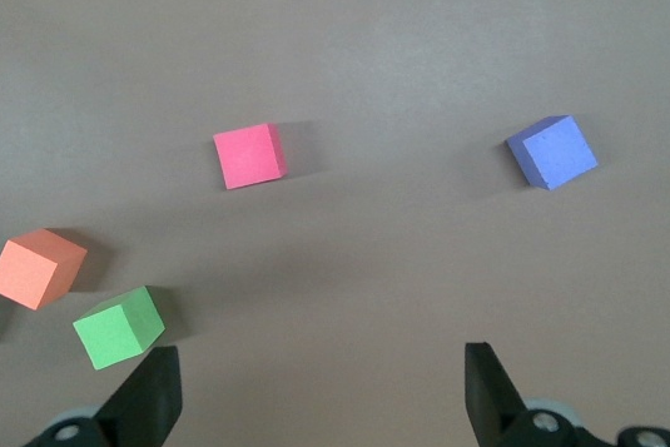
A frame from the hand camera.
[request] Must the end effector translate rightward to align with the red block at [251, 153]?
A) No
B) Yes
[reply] A
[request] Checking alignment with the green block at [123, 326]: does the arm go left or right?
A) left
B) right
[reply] A
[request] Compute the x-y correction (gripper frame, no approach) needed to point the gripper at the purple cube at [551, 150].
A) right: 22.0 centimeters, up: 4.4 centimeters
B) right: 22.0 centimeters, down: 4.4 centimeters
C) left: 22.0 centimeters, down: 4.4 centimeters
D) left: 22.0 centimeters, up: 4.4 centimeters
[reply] A
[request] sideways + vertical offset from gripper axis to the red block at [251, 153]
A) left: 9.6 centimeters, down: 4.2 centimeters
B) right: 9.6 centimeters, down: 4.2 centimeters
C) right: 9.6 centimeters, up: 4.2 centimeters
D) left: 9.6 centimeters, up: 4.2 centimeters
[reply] D
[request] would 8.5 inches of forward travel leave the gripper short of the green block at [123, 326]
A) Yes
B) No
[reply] A
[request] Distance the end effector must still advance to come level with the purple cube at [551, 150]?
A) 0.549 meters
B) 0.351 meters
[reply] B
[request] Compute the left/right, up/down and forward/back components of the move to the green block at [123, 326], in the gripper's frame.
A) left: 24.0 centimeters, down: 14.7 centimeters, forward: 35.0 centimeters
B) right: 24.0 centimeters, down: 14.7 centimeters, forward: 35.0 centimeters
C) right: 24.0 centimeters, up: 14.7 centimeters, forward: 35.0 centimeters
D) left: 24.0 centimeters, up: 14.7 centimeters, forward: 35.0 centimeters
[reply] A
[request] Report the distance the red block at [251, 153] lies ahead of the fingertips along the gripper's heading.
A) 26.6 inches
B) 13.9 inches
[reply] B
